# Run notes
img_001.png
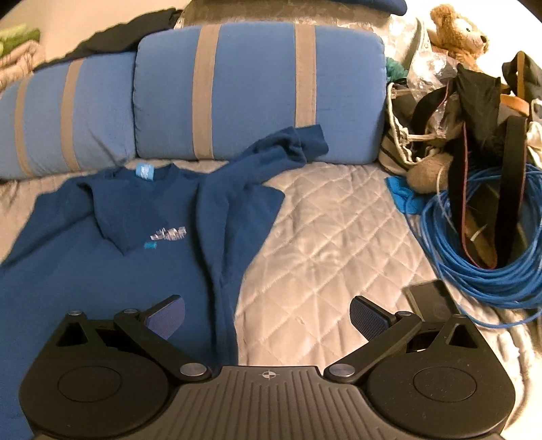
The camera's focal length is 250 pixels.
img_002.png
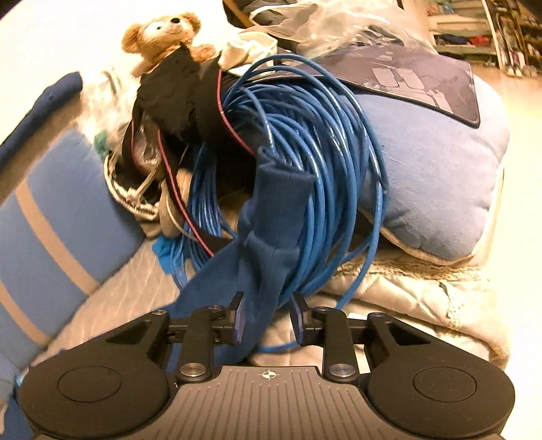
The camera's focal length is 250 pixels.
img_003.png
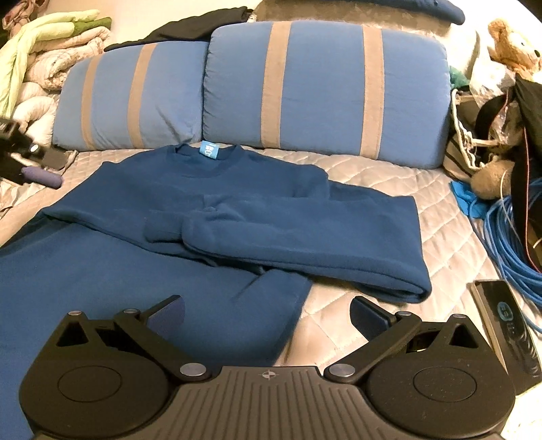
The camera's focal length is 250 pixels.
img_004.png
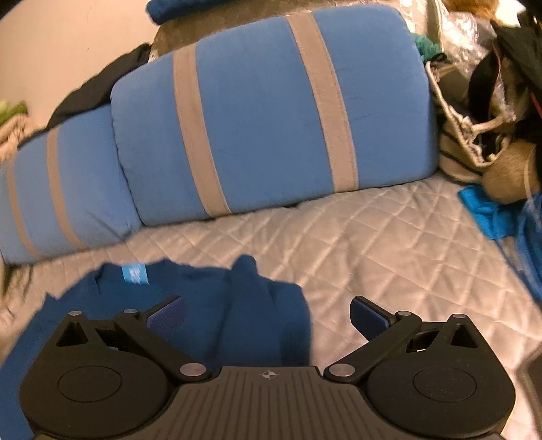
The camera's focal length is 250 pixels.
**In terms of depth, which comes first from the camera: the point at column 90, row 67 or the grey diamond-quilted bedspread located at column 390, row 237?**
grey diamond-quilted bedspread located at column 390, row 237

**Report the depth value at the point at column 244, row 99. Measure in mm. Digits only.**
350

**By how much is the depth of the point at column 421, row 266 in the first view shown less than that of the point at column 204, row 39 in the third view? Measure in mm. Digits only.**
170

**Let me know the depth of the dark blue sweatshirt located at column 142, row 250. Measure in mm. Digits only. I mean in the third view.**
291

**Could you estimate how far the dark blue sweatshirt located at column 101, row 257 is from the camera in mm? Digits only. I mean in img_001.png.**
334

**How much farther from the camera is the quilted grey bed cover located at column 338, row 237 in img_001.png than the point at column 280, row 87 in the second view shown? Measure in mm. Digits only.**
127

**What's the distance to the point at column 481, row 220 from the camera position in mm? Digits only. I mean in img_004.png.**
268

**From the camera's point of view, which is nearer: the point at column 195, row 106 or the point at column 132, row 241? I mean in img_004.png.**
point at column 195, row 106

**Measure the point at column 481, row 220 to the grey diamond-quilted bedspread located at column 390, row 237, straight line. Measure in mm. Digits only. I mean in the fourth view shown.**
152

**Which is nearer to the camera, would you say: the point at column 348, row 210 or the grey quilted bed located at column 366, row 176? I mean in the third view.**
point at column 348, row 210

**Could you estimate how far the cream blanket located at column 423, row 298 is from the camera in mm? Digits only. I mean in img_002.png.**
188

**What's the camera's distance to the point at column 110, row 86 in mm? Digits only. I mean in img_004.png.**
391

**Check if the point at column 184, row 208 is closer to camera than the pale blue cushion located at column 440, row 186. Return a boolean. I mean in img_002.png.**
false

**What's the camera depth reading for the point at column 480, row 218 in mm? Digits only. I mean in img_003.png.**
348

